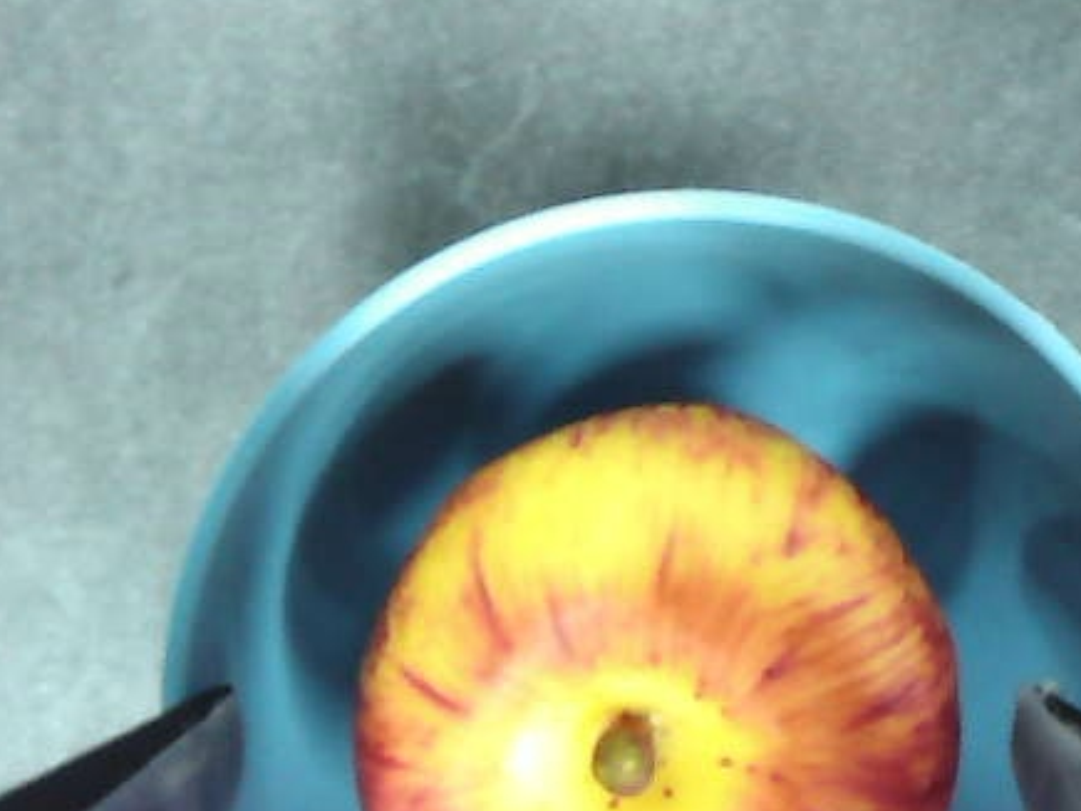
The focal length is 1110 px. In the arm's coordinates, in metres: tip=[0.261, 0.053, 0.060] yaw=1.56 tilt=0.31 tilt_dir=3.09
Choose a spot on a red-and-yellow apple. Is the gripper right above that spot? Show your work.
Red-and-yellow apple: pixel (660, 755)
Where the gripper would land: (641, 715)
Offset right in the image ≈ 0.002 m
Offset up in the image ≈ -0.002 m
Image right, in the arm's axes = (cos(yaw), sin(yaw)) = (cos(1.56), sin(1.56)) = (0.011, 1.000)
Image up, in the arm's axes = (-sin(yaw), cos(yaw)) = (-1.000, 0.011)
Move = offset right * image right + offset up * image up = 0.002 * (0.011, 1.000) + (-0.002) * (-1.000, 0.011) = (0.002, 0.002) m
New position = tip + move = (0.261, 0.053) + (0.002, 0.002) = (0.263, 0.055) m
Length of the move = sqrt(0.002^2 + 0.002^2) = 0.003 m
Lined up (within 0.02 m)? 0.003 < 0.02, so yes
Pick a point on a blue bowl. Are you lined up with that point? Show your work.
Blue bowl: pixel (1020, 531)
Where the gripper would land: (641, 715)
Offset right in the image ≈ 0.053 m
Offset up in the image ≈ 0.020 m
Image right, in the arm's axes = (cos(yaw), sin(yaw)) = (cos(1.56), sin(1.56)) = (0.011, 1.000)
Image up, in the arm's axes = (-sin(yaw), cos(yaw)) = (-1.000, 0.011)
Move = offset right * image right + offset up * image up = 0.053 * (0.011, 1.000) + 0.020 * (-1.000, 0.011) = (-0.019, 0.053) m
New position = tip + move = (0.261, 0.053) + (-0.019, 0.053) = (0.242, 0.106) m
Length of the move = sqrt((-0.019)^2 + 0.053^2) = 0.056 m
Lined up (within 0.02 m)? 0.056 >= 0.02, so no
